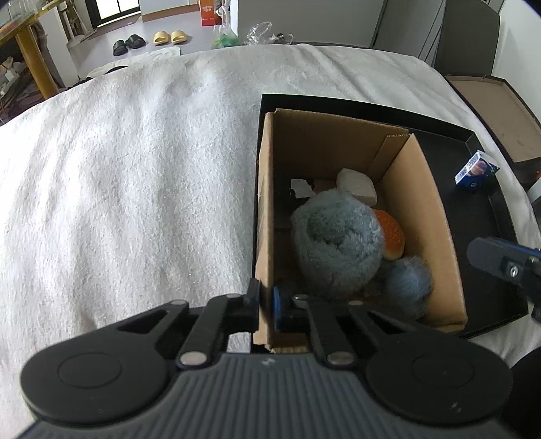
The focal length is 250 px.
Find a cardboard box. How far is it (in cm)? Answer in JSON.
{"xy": [423, 189], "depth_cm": 19.7}
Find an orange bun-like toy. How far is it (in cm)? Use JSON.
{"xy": [391, 233], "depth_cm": 21.8}
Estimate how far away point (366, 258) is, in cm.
17.5
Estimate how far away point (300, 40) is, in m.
1.179
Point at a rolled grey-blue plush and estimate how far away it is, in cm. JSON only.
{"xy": [335, 243], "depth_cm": 18.9}
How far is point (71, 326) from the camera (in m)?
0.196
